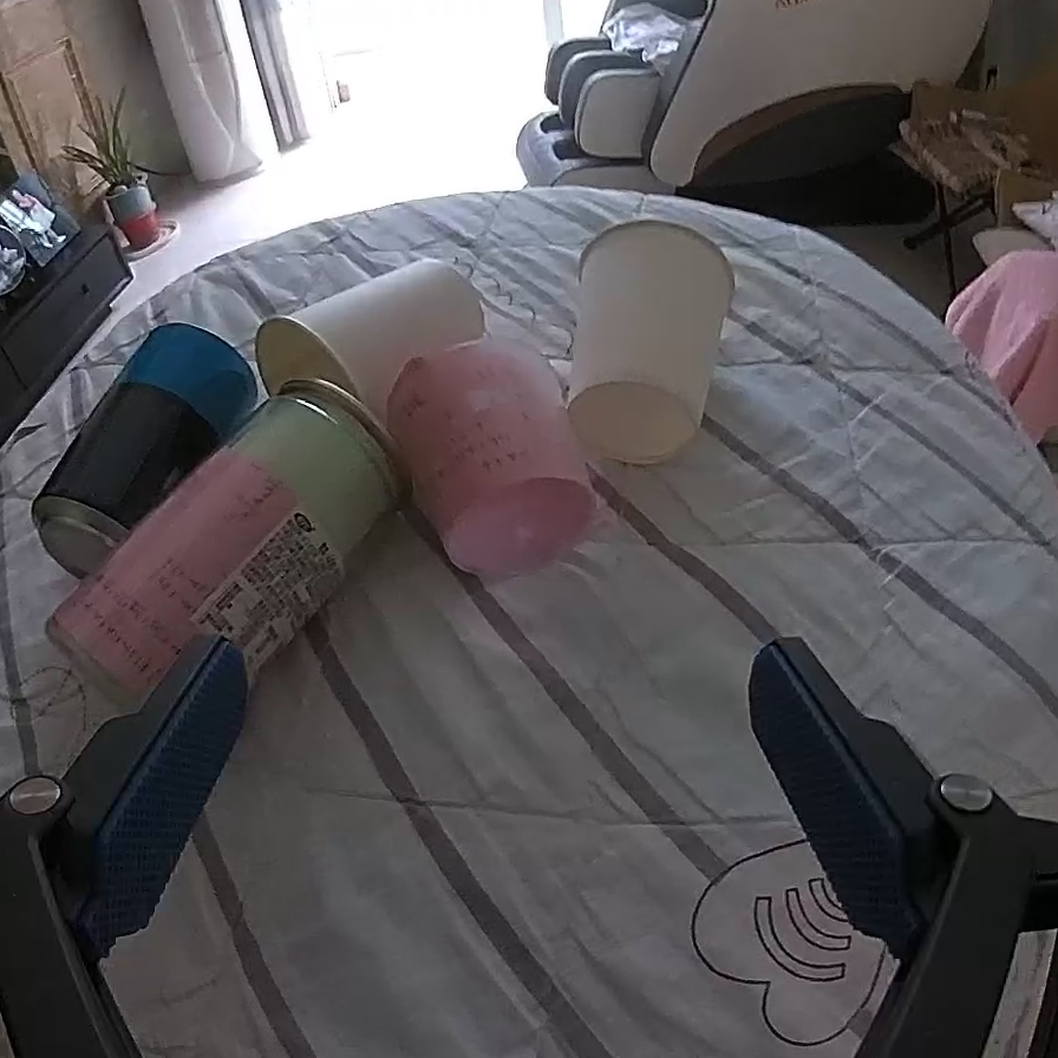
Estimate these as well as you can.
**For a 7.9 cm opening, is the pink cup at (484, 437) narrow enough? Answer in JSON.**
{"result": true}

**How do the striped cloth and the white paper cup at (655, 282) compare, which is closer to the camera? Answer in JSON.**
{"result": "striped cloth"}

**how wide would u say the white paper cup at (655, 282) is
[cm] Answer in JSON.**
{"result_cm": 5.8}

